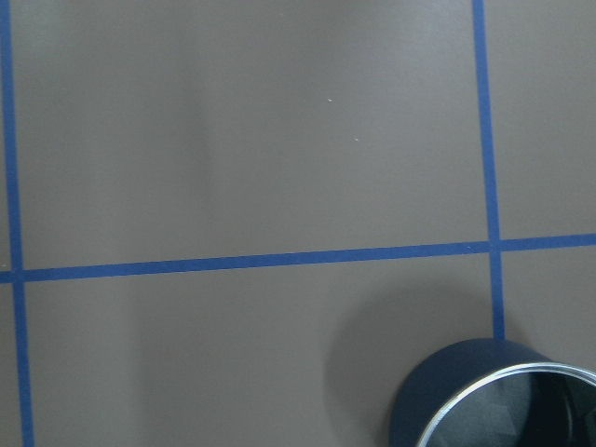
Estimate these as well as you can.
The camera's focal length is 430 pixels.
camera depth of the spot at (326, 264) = 36.6 cm
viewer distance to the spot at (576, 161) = 36.9 cm
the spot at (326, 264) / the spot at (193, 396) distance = 15.8 cm
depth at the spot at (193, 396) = 36.5 cm
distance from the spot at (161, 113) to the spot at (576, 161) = 35.5 cm
